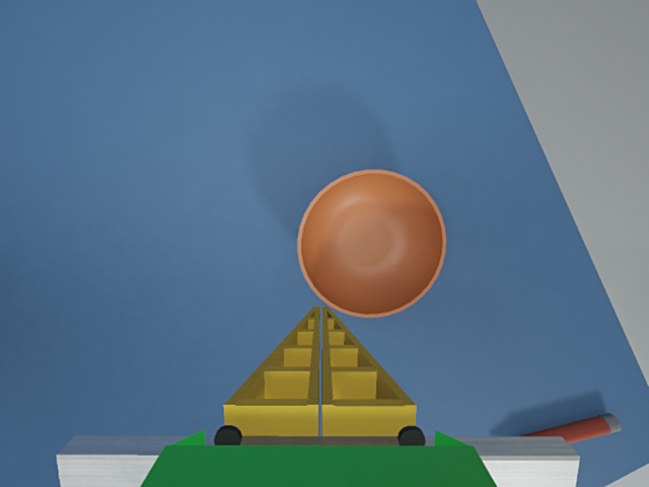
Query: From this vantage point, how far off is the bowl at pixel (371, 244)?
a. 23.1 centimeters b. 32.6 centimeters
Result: b
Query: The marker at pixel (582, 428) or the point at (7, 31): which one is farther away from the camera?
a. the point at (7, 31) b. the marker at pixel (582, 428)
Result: b
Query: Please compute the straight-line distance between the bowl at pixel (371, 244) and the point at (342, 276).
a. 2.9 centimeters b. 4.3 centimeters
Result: b
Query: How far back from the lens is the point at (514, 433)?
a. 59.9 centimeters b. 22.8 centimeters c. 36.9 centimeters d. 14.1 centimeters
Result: c
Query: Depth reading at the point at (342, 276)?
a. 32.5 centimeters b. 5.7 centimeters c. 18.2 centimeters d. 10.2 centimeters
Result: a
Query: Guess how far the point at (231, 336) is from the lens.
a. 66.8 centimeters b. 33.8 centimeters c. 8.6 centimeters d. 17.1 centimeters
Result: b
